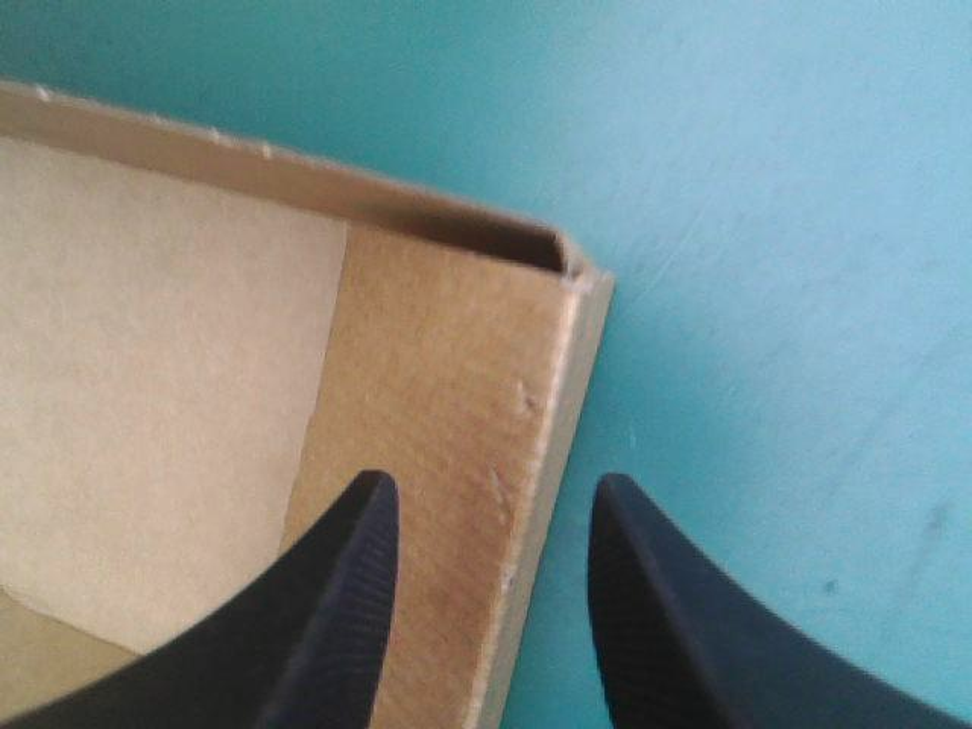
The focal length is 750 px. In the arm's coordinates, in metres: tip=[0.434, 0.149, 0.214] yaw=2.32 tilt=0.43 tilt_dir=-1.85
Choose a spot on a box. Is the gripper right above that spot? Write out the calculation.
Box: pixel (245, 325)
Going straight down, the gripper lands at: (580, 427)
Offset right in the image ≈ -0.124 m
Offset up in the image ≈ 0.033 m
Image right, in the arm's axes = (cos(yaw), sin(yaw)) = (cos(2.32), sin(2.32)) = (-0.681, 0.732)
Image up, in the arm's axes = (-sin(yaw), cos(yaw)) = (-0.732, -0.681)
Move = offset right × image right + offset up × image up = -0.124 × (-0.681, 0.732) + 0.033 × (-0.732, -0.681) = (0.060, -0.113) m
Goal = tip + move = (0.434, 0.149) + (0.060, -0.113) = (0.494, 0.036) m
Distance to move = √(0.060² + (-0.113)²) = 0.128 m
Lined up (within 0.02 m)? 0.128 ≥ 0.02, so no
